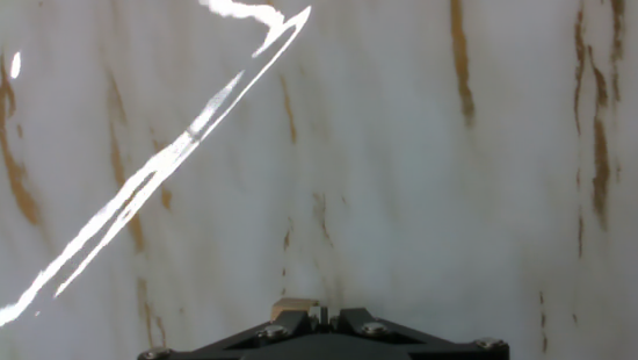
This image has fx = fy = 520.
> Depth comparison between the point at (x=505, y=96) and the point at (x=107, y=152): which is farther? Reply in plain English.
Comparing the point at (x=505, y=96) with the point at (x=107, y=152), the object at greater depth is the point at (x=107, y=152).
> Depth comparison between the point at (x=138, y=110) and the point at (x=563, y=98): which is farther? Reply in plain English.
Comparing the point at (x=138, y=110) with the point at (x=563, y=98), the object at greater depth is the point at (x=138, y=110).
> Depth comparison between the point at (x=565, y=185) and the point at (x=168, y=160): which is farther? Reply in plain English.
Comparing the point at (x=565, y=185) with the point at (x=168, y=160), the object at greater depth is the point at (x=168, y=160).
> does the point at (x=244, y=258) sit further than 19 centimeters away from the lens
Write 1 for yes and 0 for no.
1
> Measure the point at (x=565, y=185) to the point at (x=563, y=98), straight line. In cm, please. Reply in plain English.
Straight-line distance, the point at (x=565, y=185) to the point at (x=563, y=98): 4.2 centimeters.
